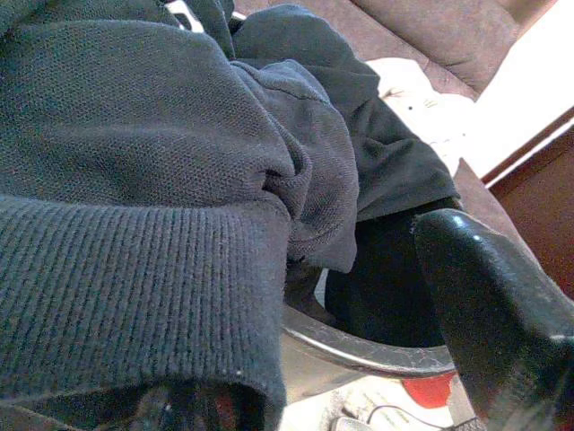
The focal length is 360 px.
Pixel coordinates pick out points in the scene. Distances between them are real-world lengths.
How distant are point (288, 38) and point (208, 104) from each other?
29.5cm

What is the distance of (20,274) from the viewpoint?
0.173 ft

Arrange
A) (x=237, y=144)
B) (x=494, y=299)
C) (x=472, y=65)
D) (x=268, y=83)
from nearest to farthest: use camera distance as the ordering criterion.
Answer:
(x=494, y=299)
(x=237, y=144)
(x=268, y=83)
(x=472, y=65)

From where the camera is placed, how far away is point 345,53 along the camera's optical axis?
1.214ft

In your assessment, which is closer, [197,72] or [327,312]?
[197,72]

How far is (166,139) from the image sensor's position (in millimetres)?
79

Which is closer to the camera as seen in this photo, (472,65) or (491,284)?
(491,284)

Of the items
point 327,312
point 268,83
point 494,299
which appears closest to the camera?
point 494,299

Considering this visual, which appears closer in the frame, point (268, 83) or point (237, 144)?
point (237, 144)

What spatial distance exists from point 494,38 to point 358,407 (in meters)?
1.10

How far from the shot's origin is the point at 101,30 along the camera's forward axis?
0.279ft

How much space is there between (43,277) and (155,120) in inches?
1.80

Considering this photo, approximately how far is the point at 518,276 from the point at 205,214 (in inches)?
2.25

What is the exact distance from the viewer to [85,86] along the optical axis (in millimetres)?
85

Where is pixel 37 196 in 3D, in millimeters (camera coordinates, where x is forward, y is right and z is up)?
(72, -50, 3)

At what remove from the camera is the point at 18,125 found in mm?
83

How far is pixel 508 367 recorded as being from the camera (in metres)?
0.07

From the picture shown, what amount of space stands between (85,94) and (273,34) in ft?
1.00

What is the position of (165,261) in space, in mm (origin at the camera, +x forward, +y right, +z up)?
(56, -19, -8)

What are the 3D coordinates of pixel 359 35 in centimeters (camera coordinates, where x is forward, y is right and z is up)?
(91.1, 18.2, 44.6)

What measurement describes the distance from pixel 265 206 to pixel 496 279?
0.05 metres

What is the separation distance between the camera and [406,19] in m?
0.96

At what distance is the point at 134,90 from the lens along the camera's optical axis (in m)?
0.09
